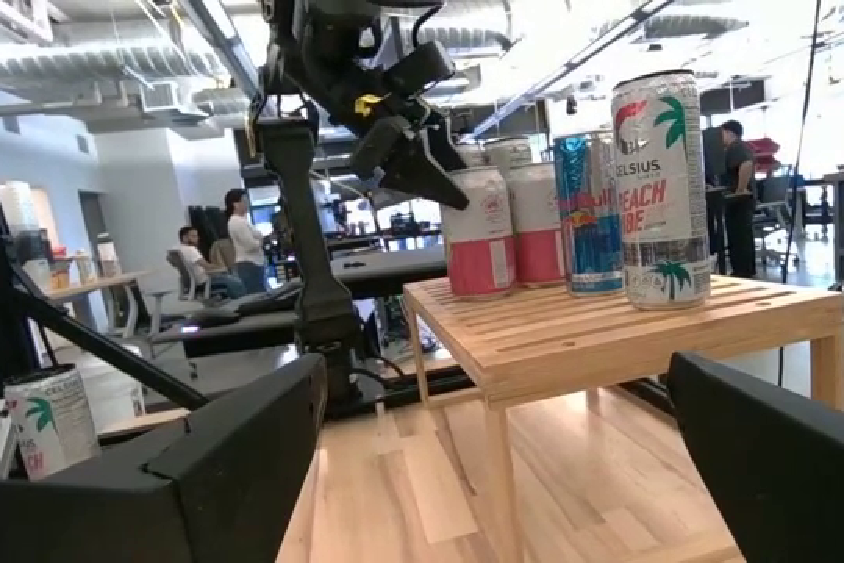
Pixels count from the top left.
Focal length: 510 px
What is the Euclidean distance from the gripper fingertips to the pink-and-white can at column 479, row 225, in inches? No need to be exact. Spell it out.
Fourteen inches
